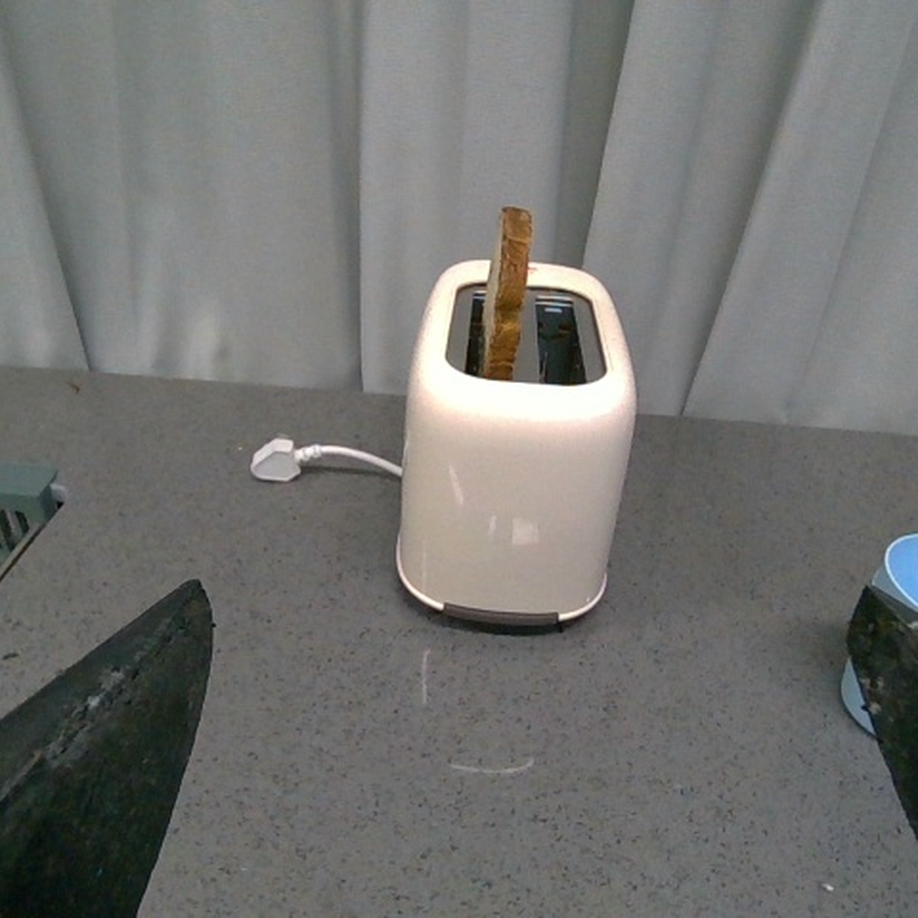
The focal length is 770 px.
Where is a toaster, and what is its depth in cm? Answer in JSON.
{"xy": [517, 459], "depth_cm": 40.5}
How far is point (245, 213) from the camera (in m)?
0.65
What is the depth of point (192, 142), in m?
0.62
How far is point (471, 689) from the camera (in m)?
0.44
